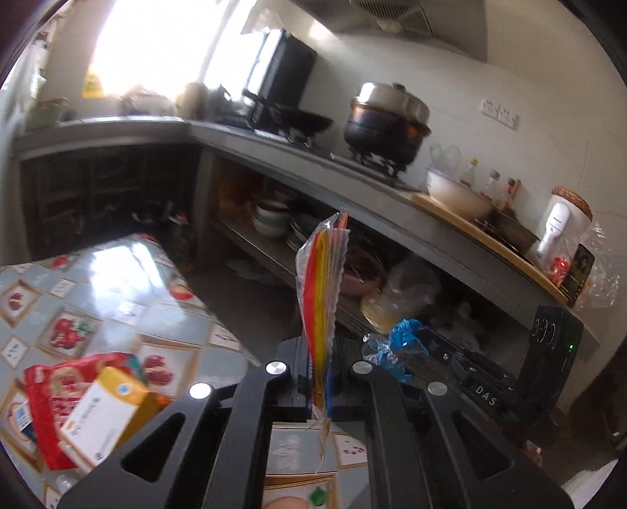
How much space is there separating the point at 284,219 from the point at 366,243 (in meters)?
0.36

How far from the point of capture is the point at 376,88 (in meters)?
0.61

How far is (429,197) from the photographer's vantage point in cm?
50.5

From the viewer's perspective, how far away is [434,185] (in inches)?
20.10

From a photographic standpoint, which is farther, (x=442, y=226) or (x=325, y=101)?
(x=325, y=101)

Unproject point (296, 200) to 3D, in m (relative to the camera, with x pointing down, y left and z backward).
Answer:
(-0.341, 0.092, -1.278)

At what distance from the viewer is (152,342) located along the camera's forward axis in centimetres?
33.6

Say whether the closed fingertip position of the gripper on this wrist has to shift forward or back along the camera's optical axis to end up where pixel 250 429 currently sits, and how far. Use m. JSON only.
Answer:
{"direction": "back", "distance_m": 0.080}

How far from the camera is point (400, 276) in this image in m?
0.69

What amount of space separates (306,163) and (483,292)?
577 mm

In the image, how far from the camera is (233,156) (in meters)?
0.86

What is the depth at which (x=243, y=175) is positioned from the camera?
1.12 meters

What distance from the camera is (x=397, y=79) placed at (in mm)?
868

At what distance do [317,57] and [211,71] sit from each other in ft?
2.47

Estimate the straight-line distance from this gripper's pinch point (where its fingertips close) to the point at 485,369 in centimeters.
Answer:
15.7

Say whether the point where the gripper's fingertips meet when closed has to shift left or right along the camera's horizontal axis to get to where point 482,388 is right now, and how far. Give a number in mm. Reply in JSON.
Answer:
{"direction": "right", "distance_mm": 131}

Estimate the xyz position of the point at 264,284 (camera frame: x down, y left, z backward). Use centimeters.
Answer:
(12.1, 27.6, -133.8)

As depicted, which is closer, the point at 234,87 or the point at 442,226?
the point at 442,226

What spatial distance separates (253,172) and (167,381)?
3.593 feet

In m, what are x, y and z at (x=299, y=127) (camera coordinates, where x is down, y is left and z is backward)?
(-0.553, 0.058, -0.873)

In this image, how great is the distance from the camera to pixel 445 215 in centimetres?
42.3

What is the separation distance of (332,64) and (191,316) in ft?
4.64

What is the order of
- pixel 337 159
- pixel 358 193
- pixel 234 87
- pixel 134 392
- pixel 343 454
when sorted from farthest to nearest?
1. pixel 234 87
2. pixel 337 159
3. pixel 358 193
4. pixel 343 454
5. pixel 134 392

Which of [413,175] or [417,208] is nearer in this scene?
[417,208]

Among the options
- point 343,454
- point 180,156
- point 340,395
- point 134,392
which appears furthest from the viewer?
point 180,156

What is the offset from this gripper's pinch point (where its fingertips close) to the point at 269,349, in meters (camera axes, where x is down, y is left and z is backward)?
(0.336, 0.190, -0.846)

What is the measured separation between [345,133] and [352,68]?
0.65 meters
